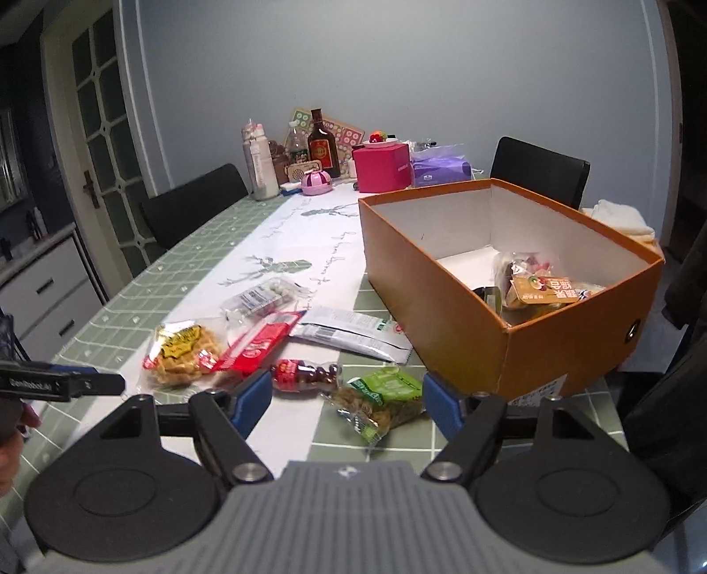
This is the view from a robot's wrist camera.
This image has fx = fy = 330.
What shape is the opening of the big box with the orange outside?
The box has a rectangular opening.
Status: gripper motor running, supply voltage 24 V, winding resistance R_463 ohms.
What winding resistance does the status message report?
R_463 ohms
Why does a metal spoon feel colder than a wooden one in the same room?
Metal conducts heat away from your hand faster than wood does.
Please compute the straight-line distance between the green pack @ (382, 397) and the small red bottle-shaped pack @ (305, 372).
8.1 cm.
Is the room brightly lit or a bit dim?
A bit dim, with soft light
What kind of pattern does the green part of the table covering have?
It has a grid of pale lines that forms squares, like tiles.
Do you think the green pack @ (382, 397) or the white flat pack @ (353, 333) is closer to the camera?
The green pack.
